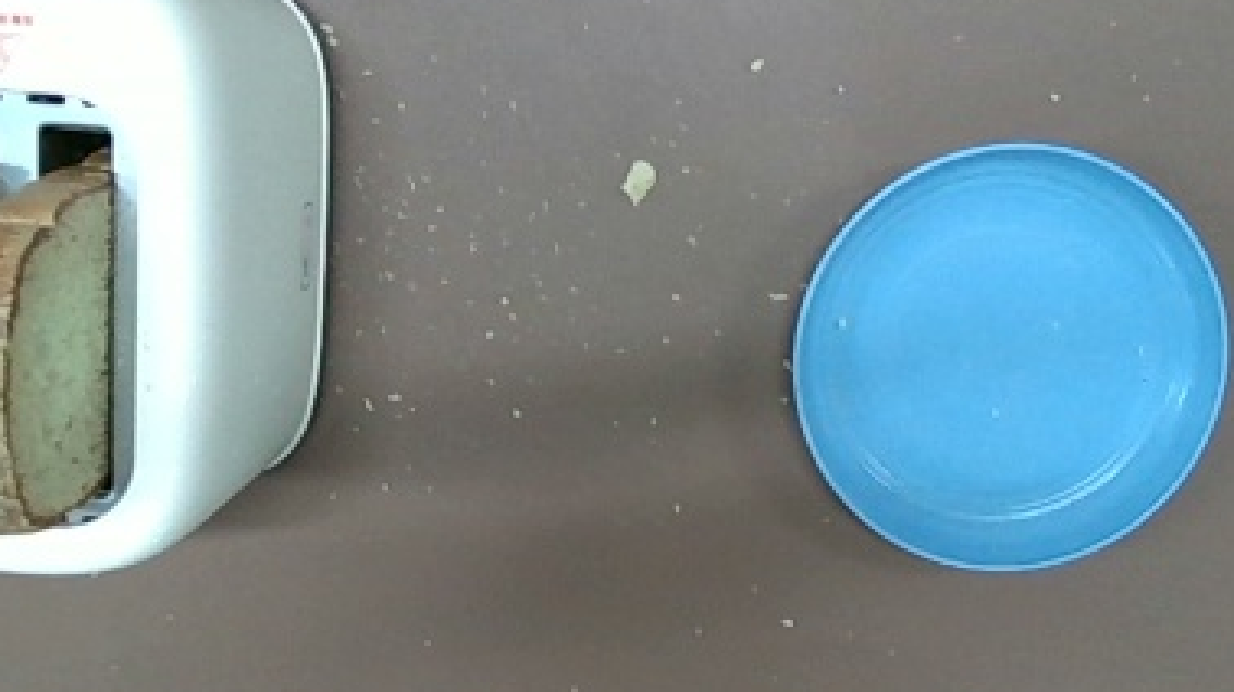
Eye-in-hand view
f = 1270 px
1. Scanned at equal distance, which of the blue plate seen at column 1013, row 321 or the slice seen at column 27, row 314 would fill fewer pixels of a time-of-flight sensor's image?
the slice
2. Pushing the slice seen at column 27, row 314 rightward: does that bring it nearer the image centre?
yes
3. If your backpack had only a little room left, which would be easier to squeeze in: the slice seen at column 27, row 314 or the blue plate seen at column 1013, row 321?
the slice
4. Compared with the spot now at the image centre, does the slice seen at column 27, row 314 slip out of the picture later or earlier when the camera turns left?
later
